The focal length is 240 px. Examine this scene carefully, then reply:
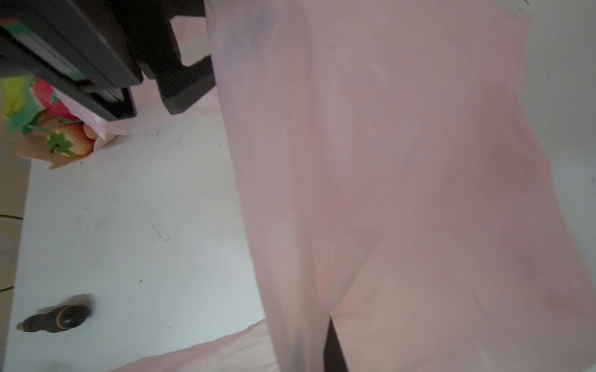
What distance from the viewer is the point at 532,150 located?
24.2 centimetres

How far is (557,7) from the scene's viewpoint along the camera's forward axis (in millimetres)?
260

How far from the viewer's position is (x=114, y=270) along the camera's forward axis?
0.412m

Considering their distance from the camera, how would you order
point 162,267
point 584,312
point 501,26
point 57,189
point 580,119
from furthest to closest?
point 57,189
point 162,267
point 501,26
point 580,119
point 584,312

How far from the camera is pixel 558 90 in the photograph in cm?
24.7

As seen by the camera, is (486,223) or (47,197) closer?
(486,223)

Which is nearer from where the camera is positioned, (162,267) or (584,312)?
(584,312)

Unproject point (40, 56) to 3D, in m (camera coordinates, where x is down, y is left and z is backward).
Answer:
(-0.042, 0.088, -0.090)

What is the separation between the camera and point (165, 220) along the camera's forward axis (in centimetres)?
39.5

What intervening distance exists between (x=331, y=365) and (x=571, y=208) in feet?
1.062

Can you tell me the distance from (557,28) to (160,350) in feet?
2.153

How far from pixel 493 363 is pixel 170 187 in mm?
472

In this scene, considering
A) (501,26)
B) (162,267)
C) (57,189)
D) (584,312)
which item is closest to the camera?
(584,312)

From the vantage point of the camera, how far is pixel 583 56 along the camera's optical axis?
0.801 ft

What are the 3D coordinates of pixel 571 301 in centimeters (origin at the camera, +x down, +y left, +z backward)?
(10.7, -27.0, -20.8)

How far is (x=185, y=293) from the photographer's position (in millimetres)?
362

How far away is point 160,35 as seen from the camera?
134 millimetres

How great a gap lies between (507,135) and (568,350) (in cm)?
20.8

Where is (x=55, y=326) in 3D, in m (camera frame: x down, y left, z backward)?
(0.201, 0.368, -0.389)

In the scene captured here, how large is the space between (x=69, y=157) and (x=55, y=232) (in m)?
0.158

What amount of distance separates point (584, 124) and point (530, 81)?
71 millimetres

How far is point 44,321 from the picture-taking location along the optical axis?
39.8 cm
